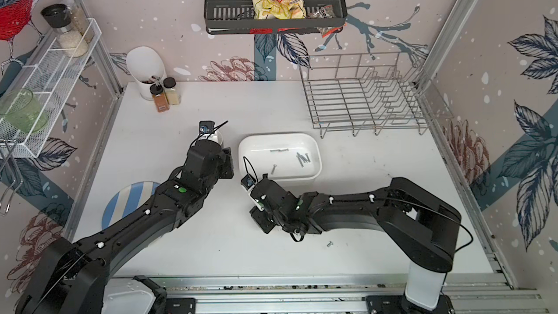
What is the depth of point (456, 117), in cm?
106.1
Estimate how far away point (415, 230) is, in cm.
47.4
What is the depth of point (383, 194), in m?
0.534
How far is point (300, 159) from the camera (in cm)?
102.1
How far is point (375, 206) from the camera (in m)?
0.525
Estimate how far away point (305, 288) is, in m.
0.809
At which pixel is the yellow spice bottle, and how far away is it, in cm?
(169, 82), 112.5 cm
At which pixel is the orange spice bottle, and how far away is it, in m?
(161, 99), 1.123 m
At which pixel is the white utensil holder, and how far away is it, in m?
(145, 63), 1.139 m
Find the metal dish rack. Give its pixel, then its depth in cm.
(378, 92), 112.6 cm
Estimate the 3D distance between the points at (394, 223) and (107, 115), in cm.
108.0
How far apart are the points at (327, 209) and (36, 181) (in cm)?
75.0
